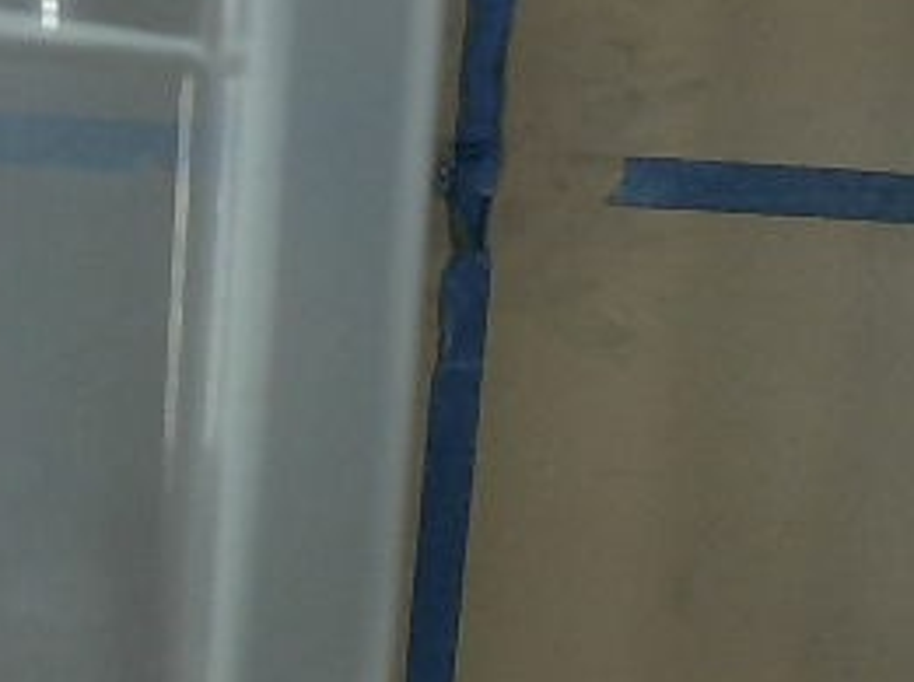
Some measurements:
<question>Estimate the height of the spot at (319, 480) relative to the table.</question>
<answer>0 millimeters</answer>
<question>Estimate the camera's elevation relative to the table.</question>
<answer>307 millimeters</answer>
